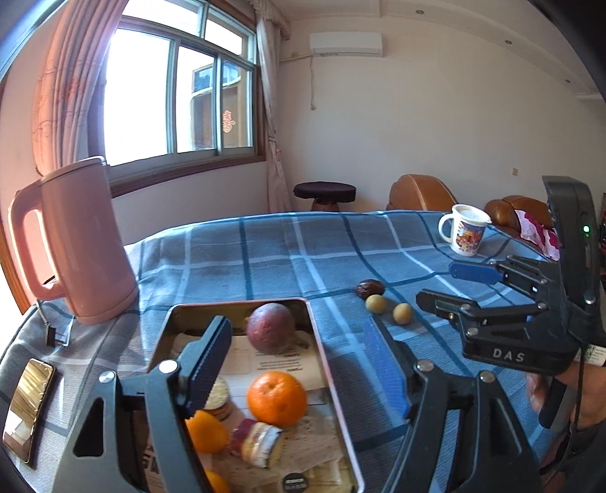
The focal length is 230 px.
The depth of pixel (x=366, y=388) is 18.3 cm.
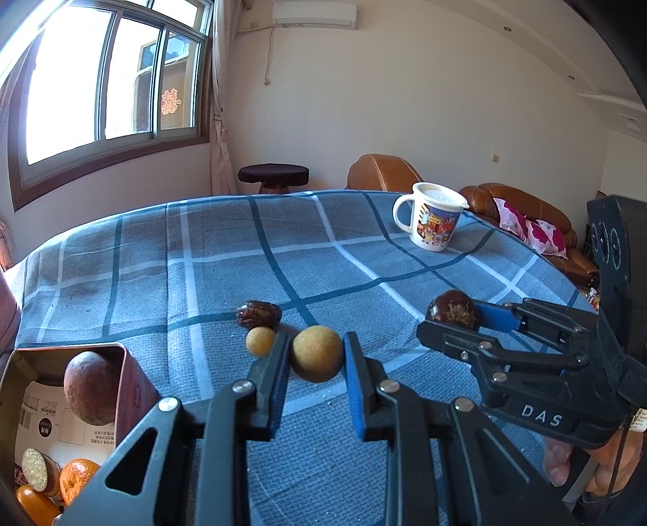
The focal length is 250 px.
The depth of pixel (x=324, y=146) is 214.6 cm.
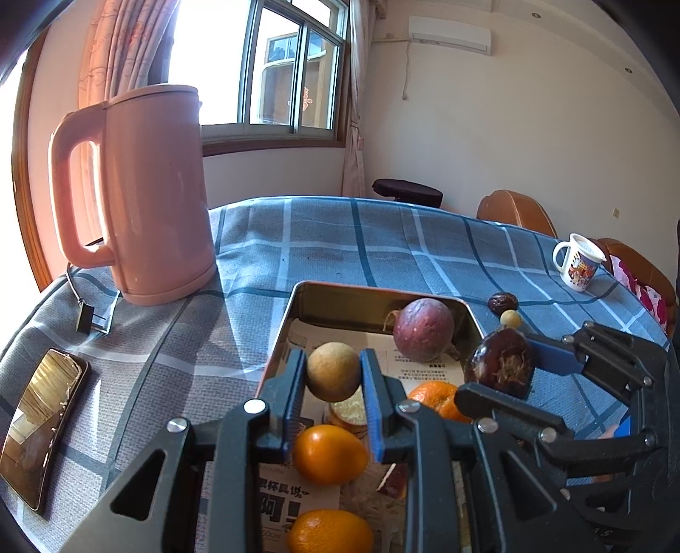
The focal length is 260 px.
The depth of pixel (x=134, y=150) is 16.1 cm.
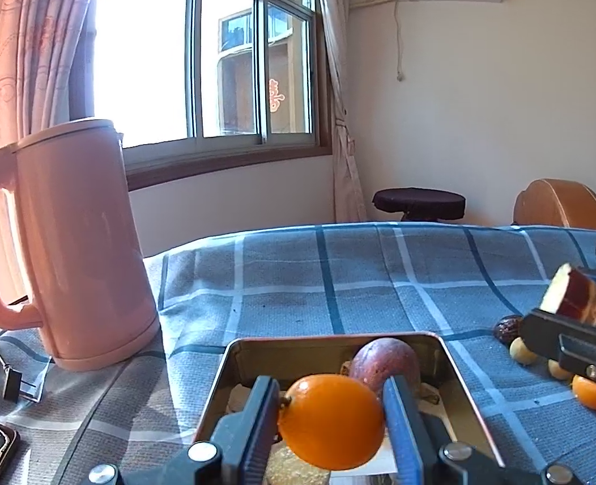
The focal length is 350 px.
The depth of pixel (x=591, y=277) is 11.5 cm.
